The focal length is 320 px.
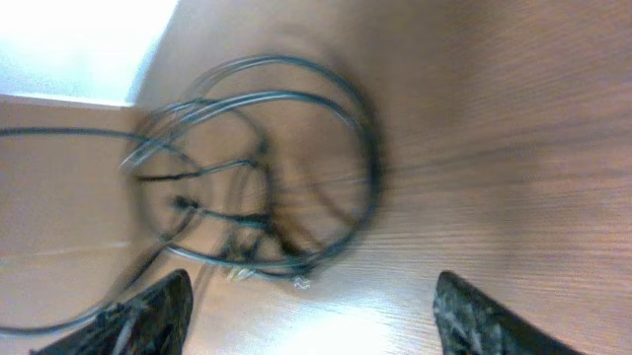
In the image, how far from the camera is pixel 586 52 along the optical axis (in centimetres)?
11.4

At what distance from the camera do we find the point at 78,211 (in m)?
0.862

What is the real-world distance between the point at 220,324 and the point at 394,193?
1.025ft

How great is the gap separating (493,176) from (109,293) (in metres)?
1.011

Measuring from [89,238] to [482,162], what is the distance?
3.305ft

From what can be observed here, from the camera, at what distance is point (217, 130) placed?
0.376 metres

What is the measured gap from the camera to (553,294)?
12.4 cm

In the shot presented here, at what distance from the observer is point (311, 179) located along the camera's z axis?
24.1 centimetres

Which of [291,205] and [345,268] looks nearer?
[345,268]

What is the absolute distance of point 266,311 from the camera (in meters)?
0.301

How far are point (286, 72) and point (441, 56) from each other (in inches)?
5.37

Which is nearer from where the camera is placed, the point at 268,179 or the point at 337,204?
the point at 337,204

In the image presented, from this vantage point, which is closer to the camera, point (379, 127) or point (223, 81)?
point (379, 127)

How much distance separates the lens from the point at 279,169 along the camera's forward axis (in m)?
0.273

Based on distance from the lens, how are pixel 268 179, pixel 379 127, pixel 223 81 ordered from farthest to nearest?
pixel 223 81 → pixel 268 179 → pixel 379 127

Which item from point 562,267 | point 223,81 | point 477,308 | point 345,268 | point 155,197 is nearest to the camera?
point 477,308

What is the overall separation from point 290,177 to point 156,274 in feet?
1.715

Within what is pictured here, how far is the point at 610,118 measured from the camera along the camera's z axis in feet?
0.360

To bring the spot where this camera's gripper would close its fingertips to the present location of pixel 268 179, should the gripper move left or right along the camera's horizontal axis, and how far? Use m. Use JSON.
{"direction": "left", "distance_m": 0.040}

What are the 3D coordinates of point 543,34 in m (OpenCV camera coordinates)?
(0.090, -0.055, 0.124)

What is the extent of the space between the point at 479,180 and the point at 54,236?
101.7cm

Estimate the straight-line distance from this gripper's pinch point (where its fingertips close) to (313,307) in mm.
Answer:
162

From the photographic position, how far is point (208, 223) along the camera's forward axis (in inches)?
16.09

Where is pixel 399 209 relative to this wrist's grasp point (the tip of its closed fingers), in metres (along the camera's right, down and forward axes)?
(0.048, -0.016, 0.085)

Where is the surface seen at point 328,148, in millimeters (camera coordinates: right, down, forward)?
(11, -19, 224)

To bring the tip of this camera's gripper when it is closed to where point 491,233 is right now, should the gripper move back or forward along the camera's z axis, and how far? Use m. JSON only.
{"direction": "forward", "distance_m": 0.047}

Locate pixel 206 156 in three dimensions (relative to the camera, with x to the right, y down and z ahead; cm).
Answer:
(-13.4, -2.5, 40.4)
